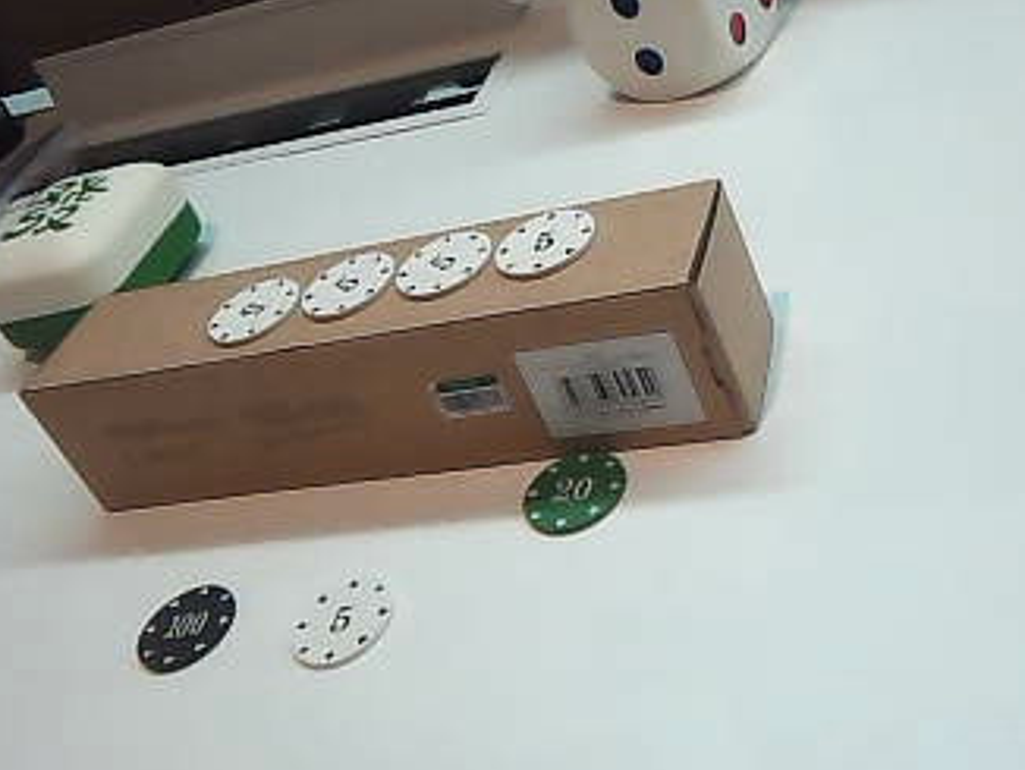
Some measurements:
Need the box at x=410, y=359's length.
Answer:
30.0 cm
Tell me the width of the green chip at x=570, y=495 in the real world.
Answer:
3.8 cm
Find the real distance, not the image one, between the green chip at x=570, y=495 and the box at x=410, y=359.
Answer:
7.6 cm
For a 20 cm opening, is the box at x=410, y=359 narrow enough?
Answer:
yes
